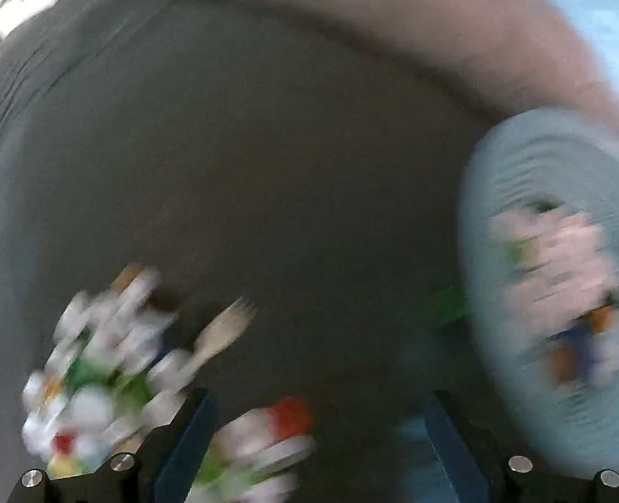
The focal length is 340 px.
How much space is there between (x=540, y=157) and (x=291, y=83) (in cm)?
29.8

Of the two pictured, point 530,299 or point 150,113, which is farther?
point 150,113

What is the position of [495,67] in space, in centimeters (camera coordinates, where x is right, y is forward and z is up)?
(23.2, 34.7, 24.7)

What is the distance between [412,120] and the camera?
373 mm

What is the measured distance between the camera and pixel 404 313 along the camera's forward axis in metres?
0.30

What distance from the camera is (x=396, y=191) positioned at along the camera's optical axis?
0.34 m

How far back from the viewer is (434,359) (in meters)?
0.29

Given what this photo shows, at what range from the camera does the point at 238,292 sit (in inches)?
12.13

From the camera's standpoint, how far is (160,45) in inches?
16.77

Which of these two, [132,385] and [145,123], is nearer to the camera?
[132,385]

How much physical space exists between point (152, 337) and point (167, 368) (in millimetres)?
31

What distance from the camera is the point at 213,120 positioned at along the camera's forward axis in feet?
1.22

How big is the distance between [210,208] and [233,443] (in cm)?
22.2

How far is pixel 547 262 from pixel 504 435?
0.19 m

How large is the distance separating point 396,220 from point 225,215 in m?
0.17

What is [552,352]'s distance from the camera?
0.27 metres

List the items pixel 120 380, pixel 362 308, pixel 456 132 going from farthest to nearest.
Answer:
1. pixel 456 132
2. pixel 362 308
3. pixel 120 380

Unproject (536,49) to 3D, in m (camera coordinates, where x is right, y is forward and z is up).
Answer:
(0.300, 0.329, 0.291)

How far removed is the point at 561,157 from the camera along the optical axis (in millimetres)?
291

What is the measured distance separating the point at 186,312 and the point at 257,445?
13.7 cm

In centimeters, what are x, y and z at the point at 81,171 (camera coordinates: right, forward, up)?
(-27.7, 34.3, 10.7)

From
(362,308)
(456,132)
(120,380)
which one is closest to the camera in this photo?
(120,380)
